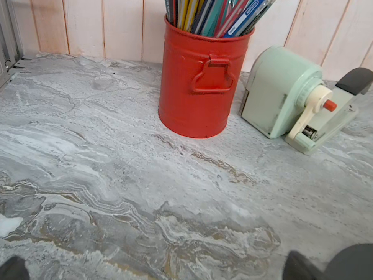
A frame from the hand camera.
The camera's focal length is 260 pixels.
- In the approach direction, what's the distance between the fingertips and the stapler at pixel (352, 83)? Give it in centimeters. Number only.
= 23.5
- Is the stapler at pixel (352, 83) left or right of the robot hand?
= right
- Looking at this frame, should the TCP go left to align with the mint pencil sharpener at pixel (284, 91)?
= no
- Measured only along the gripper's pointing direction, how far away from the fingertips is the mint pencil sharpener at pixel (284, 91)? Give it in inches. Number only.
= 7.5
